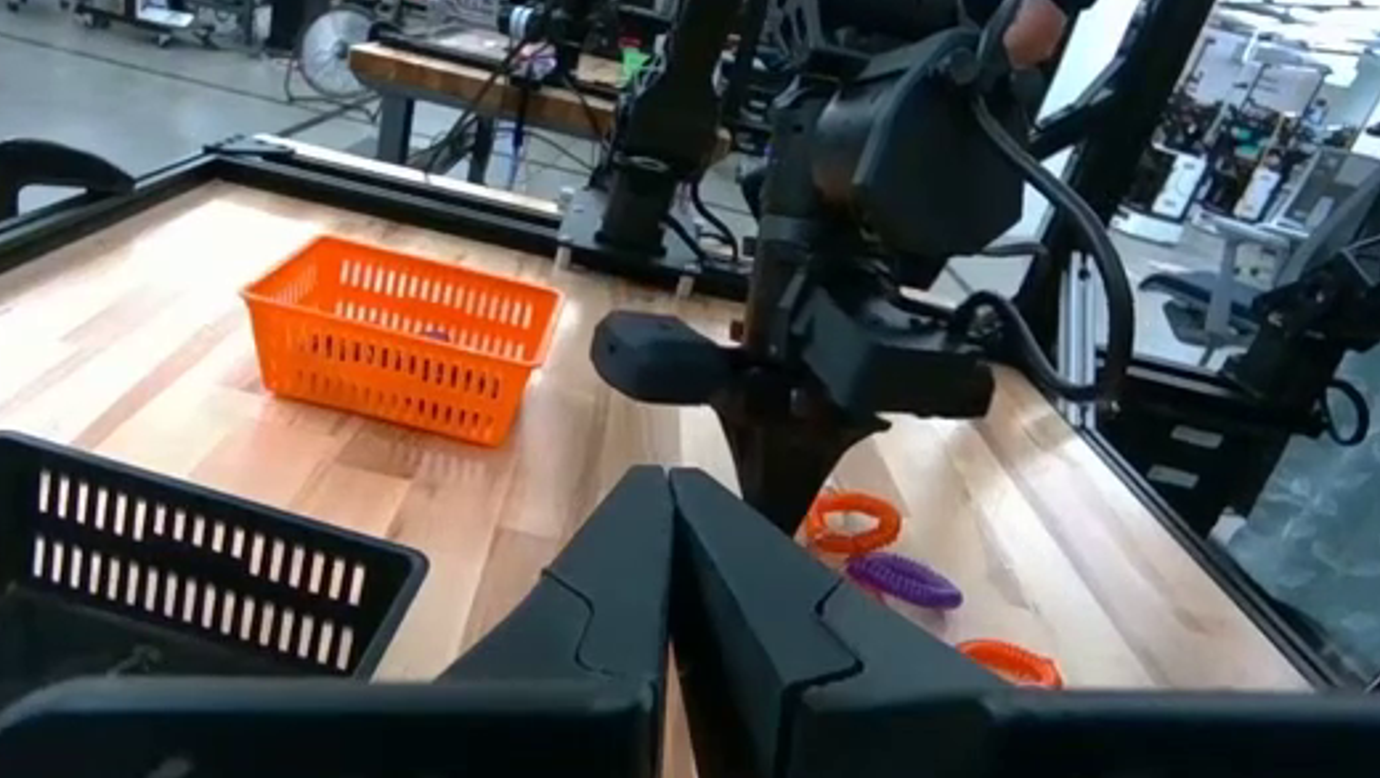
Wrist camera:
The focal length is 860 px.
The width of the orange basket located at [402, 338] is 14.2 cm.
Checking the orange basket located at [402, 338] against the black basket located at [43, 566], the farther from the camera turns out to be the orange basket.
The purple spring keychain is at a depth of 40.0 cm.
